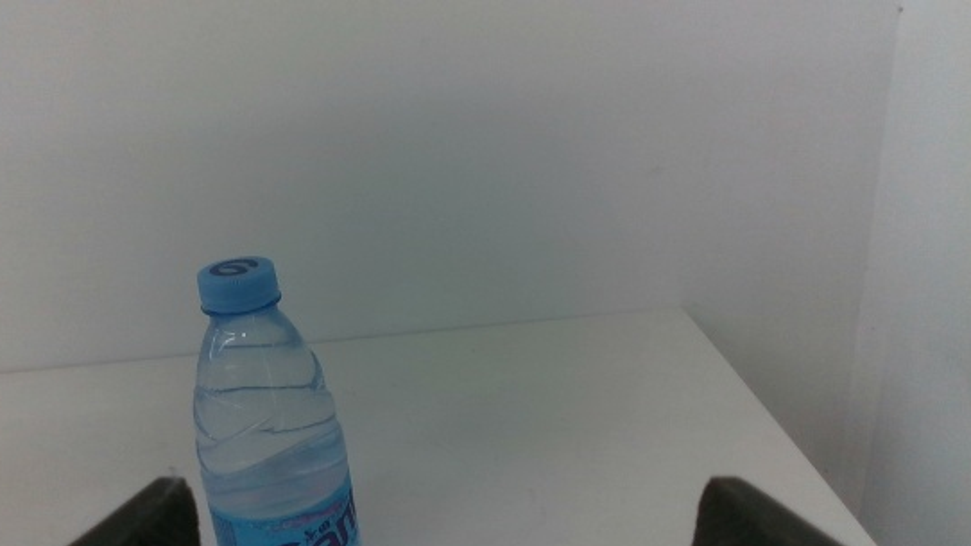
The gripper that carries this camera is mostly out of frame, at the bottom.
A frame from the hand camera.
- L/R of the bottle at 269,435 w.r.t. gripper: left
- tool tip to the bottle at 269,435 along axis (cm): 20.5
